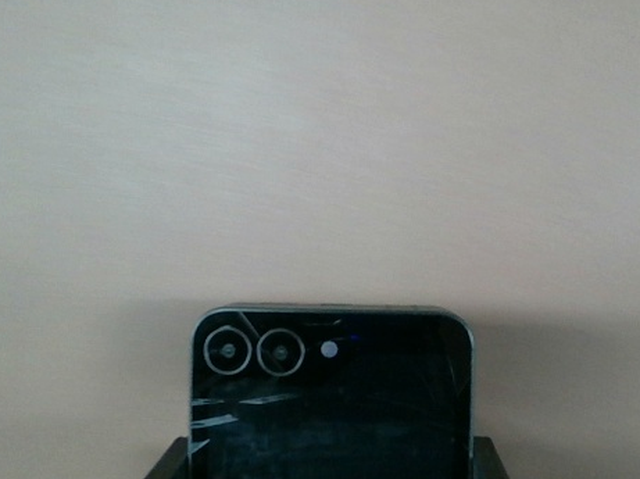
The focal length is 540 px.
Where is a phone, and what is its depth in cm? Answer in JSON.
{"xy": [329, 411], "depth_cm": 13.6}
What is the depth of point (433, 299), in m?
0.191
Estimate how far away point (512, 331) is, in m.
0.192
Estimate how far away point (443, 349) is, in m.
0.141
